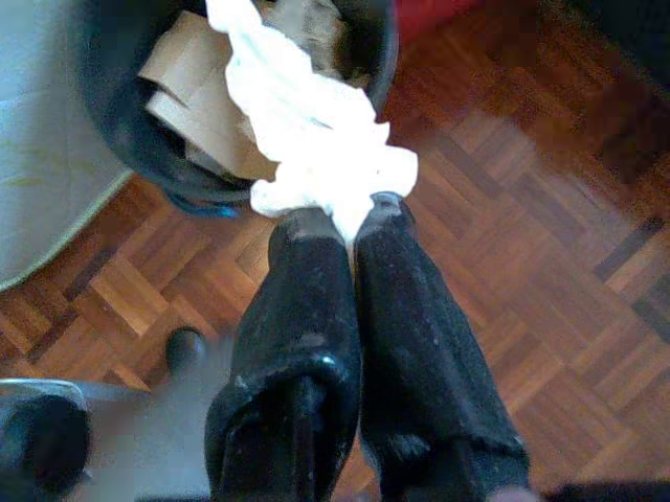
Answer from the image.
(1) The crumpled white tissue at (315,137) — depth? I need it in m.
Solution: 0.098
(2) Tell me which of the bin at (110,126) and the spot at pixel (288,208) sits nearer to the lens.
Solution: spot at pixel (288,208)
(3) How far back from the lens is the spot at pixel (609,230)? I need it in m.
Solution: 0.616
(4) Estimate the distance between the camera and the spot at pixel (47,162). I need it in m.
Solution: 0.513
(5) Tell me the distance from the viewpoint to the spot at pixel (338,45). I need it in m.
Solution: 0.465
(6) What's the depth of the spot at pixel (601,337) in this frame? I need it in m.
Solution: 0.615
